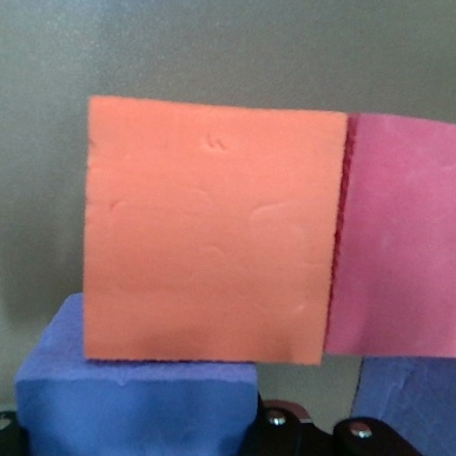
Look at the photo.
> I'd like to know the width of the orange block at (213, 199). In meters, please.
0.056 meters
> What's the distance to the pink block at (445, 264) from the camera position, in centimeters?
10.5 centimeters
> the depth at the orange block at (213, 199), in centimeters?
10.0 centimeters
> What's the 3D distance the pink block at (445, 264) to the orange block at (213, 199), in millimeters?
57 millimeters
